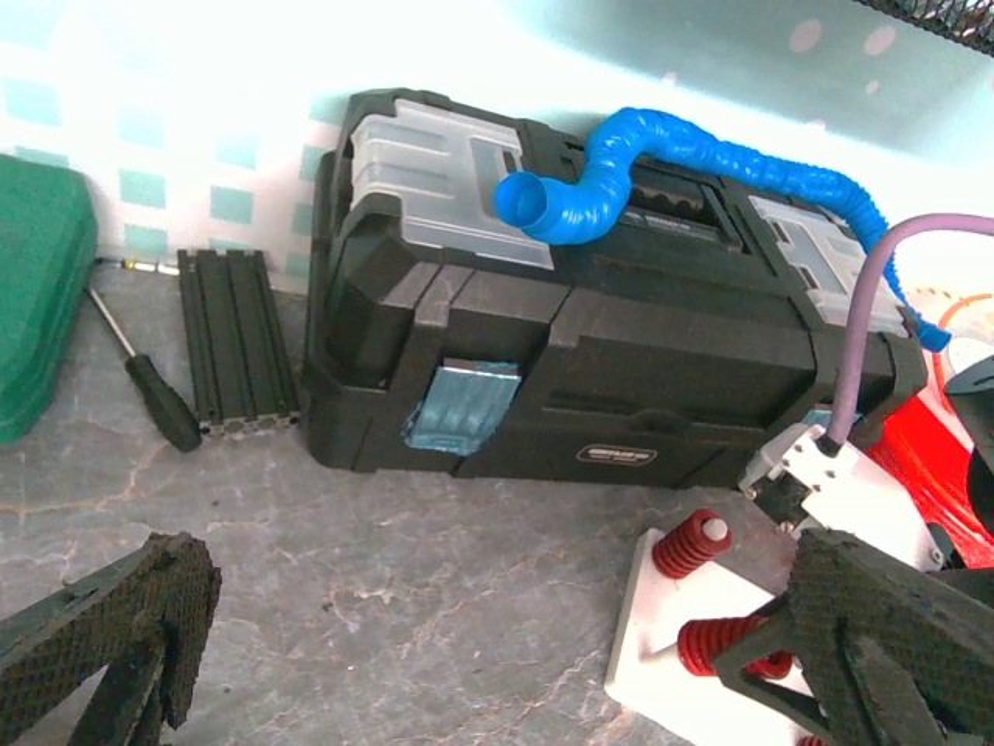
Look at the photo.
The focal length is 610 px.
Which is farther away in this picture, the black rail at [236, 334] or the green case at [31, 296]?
Given the black rail at [236, 334] and the green case at [31, 296], the farther one from the lens is the black rail.
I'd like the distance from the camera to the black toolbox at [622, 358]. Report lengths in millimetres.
From the lens, the black toolbox at [622, 358] is about 331 millimetres away.
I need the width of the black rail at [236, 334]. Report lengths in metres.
A gripper closing on the black rail at [236, 334] needs an opening of about 0.060 metres.
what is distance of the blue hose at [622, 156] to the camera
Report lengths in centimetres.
In this image, the depth of the blue hose at [622, 156] is roughly 34.5 centimetres.
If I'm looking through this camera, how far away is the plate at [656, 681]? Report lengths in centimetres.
The plate at [656, 681] lies at roughly 37.4 centimetres from the camera.
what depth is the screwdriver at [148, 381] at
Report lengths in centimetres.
The screwdriver at [148, 381] lies at roughly 37.9 centimetres from the camera.
